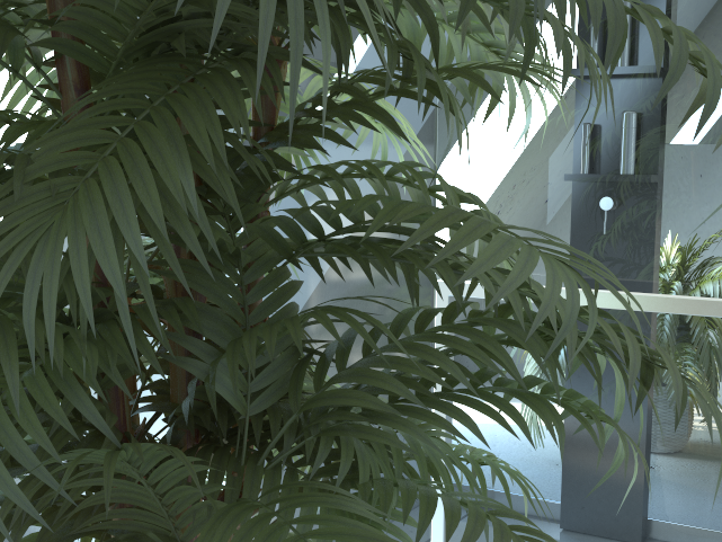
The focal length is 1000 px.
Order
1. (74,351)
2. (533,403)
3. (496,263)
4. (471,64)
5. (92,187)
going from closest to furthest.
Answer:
(496,263) < (92,187) < (74,351) < (533,403) < (471,64)

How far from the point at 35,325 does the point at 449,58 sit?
2.44ft

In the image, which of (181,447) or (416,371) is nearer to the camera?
(416,371)

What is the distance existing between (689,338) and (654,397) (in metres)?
0.13

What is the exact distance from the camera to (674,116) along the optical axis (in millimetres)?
1842

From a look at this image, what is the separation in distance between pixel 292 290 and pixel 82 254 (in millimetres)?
312

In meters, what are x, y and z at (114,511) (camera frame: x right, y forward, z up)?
(-0.21, 0.83, -0.20)

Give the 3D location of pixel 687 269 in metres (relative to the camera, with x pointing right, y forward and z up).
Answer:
(0.61, 1.85, 0.00)

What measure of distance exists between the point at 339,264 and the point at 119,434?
139 cm

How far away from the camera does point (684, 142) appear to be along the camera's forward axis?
6.02 feet

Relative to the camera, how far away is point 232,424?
3.05ft

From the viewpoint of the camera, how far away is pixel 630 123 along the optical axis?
189cm

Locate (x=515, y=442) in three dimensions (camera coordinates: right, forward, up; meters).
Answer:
(0.32, 2.06, -0.36)

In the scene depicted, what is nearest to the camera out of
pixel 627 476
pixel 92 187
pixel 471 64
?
pixel 92 187

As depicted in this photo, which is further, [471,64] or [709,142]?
[709,142]

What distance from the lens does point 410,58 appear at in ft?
2.83

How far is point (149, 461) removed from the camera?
0.78m

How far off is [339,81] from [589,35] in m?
1.13

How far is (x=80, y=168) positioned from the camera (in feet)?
2.60

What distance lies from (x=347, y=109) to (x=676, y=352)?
119cm

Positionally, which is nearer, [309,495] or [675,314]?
[309,495]

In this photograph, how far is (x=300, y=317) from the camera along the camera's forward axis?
80 cm

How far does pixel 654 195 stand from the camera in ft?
6.14
